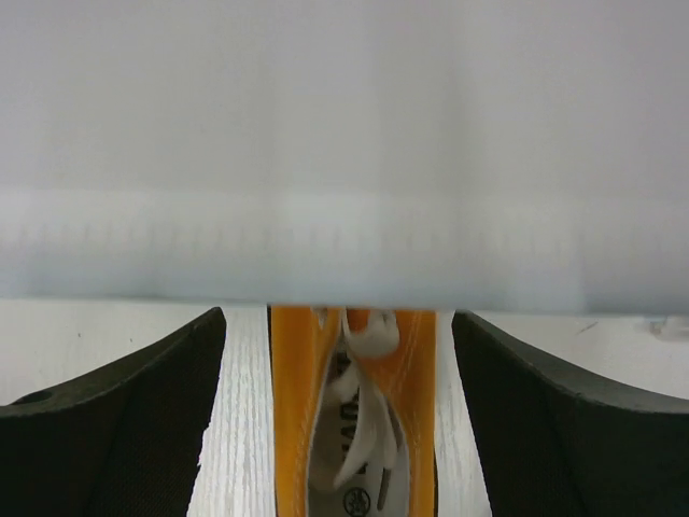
**Question:** Let me know the depth of the spot at column 304, row 387. Measure in inches.
**Answer:** 5.7 inches

**Question:** depth of the spot at column 247, row 381
Measure in inches.
**Answer:** 8.7 inches

**Question:** Has the spot at column 230, row 80 got more than 6 inches of space between it and the camera? Return a boolean.
**Answer:** True

**Question:** I'd like the distance from the camera to the spot at column 398, row 375. Measure in inches.
**Answer:** 5.3 inches

**Question:** Check if the spot at column 251, row 68 is closer to camera than the spot at column 117, row 417. Return a boolean.
**Answer:** False

**Question:** Measure how far the spot at column 452, row 35 and the spot at column 247, row 381 are from each other. Measure in inches.
**Answer:** 8.4 inches

